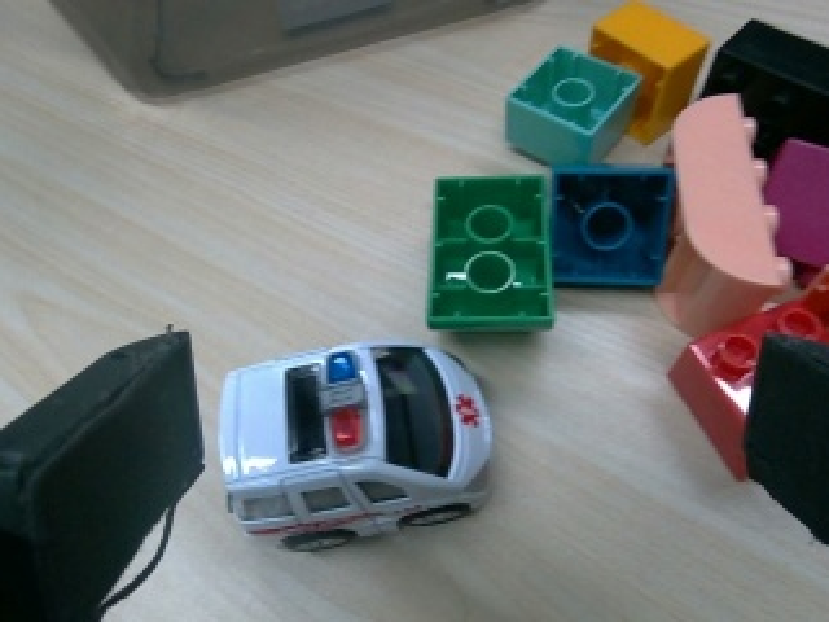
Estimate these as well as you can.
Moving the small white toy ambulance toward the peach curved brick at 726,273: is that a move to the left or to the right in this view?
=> Right.
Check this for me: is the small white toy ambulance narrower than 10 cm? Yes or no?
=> Yes.
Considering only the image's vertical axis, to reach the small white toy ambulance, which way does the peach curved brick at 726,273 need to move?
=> Down.
